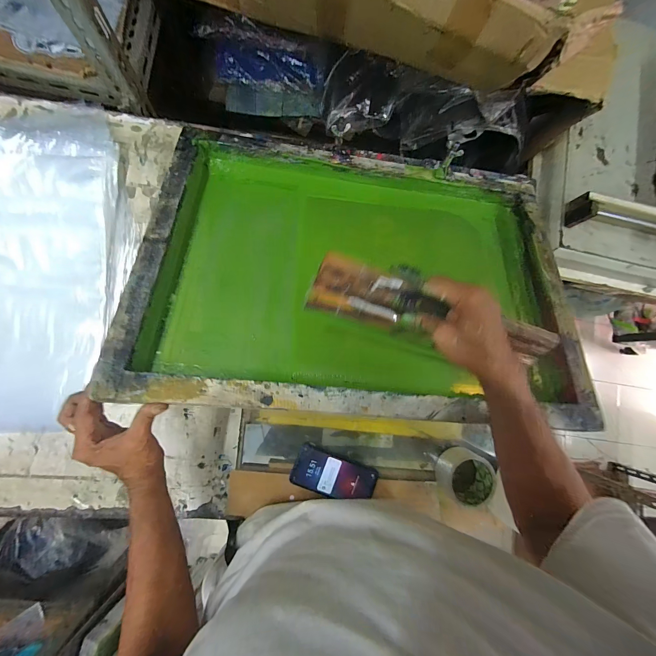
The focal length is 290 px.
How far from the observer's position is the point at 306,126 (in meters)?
0.745

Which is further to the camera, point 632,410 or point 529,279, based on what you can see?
point 632,410

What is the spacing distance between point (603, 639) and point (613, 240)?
0.740 m

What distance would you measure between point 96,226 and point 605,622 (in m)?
0.748

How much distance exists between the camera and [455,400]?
0.378 meters

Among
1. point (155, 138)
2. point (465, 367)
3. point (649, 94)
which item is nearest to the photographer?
point (465, 367)

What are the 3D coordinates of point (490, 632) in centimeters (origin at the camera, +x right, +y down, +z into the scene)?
(10.4, 19.4, 18.2)

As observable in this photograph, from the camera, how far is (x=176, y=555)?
36.1cm

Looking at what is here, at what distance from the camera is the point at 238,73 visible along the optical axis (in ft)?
2.234

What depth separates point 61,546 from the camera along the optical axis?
1.005 meters

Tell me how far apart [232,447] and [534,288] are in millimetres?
596

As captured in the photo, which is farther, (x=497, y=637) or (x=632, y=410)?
(x=632, y=410)

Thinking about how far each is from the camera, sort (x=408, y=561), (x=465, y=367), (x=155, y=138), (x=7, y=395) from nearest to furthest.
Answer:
(x=408, y=561) → (x=465, y=367) → (x=7, y=395) → (x=155, y=138)

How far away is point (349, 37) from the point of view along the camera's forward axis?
0.437 metres

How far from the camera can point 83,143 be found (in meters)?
0.487

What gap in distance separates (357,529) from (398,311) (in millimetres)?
250

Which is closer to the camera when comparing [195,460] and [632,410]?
[195,460]

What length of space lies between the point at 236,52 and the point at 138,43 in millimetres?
217

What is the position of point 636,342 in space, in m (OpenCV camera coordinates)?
(1.343, 0.062, 1.242)

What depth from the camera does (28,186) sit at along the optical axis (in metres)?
0.474

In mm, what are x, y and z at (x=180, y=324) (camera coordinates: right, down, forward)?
(-207, -4, 401)

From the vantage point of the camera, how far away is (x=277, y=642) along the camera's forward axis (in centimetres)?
19.4

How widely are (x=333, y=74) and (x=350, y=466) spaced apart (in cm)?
79.0
